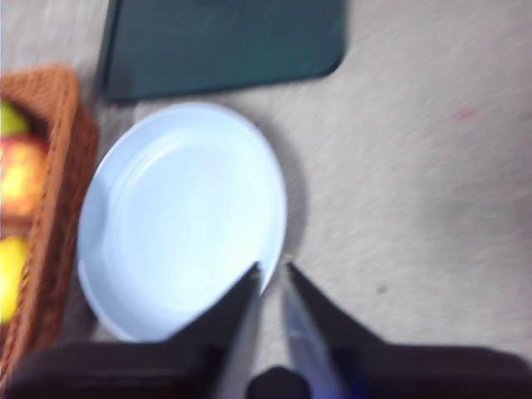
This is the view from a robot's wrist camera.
Operator: For 'the gripper does not have the lemon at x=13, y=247 on its ___ side' to be inaccurate in the camera view, which word goes in the blank, left or right?
Robot: left
Operator: Which of left or right would make the claim 'the lemon isn't on the gripper's ___' the truth, judging by the camera view?
Robot: right
Operator: For the quickest grab of the plate at x=185, y=203, should the gripper parked at the left or right edge of the picture be used?
Robot: left
Operator: Which way should the camera turn, right or left, for the plate at x=185, y=203 to leave the frame before whatever is at the centre of the current view does?
Robot: right
